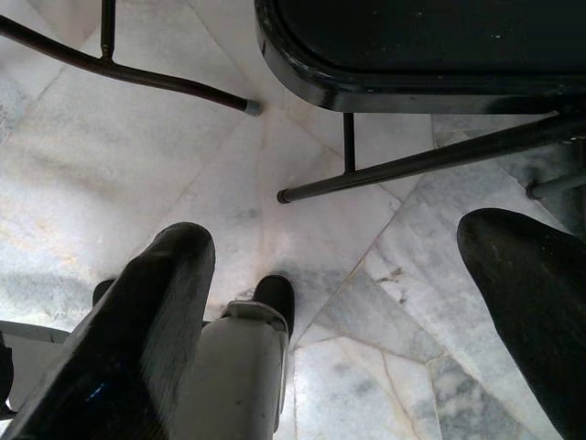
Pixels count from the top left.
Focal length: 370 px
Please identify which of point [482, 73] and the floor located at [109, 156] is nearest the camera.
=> point [482, 73]
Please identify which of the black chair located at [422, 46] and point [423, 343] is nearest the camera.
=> the black chair located at [422, 46]
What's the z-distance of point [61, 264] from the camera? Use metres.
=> 0.637 metres
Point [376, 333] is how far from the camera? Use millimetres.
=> 622 millimetres
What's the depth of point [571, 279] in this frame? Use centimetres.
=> 6.5 centimetres
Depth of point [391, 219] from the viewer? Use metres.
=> 0.629 metres
